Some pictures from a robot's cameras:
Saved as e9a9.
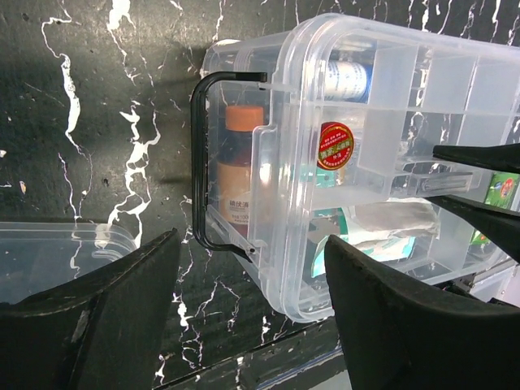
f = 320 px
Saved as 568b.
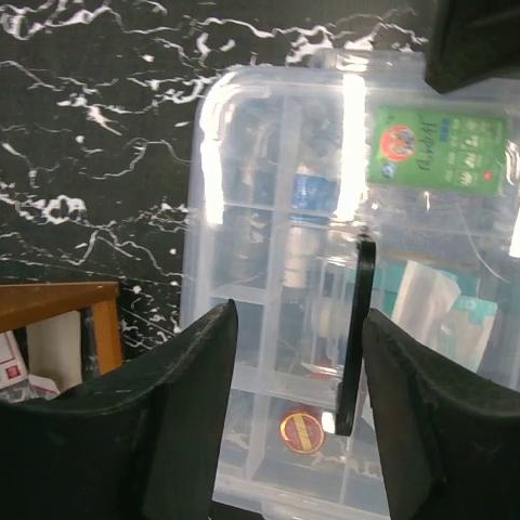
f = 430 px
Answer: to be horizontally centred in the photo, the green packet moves left.
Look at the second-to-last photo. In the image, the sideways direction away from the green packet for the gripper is left.
